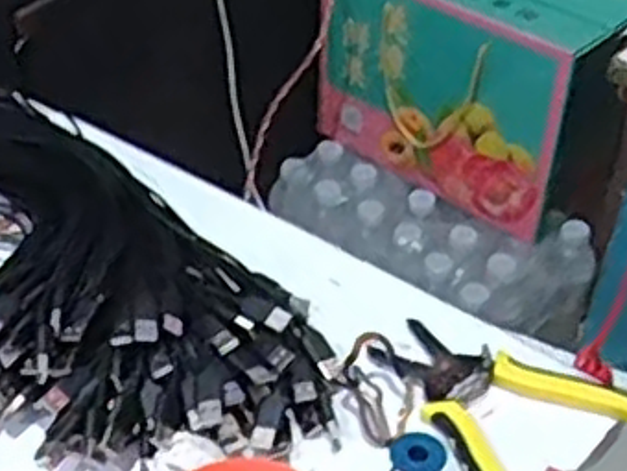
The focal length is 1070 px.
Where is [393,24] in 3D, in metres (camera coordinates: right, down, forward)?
(0.086, -0.222, 1.147)

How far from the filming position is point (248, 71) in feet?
3.624

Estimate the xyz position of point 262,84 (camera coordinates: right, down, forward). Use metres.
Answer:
(-0.052, -0.156, 1.126)

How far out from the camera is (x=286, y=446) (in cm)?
57.6

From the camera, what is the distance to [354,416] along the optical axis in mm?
594

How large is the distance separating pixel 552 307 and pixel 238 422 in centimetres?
72.5

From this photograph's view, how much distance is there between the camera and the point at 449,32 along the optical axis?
110.3cm

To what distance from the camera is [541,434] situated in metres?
0.585

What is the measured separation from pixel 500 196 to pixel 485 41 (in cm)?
17.6

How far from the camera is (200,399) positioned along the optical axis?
0.561 metres

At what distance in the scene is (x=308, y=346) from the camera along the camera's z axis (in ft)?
2.013

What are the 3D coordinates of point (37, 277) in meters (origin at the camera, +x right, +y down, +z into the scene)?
(-0.156, 0.025, 0.611)

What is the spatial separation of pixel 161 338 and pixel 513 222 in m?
0.659

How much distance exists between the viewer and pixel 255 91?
3.676ft

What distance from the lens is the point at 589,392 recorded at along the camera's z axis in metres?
0.596
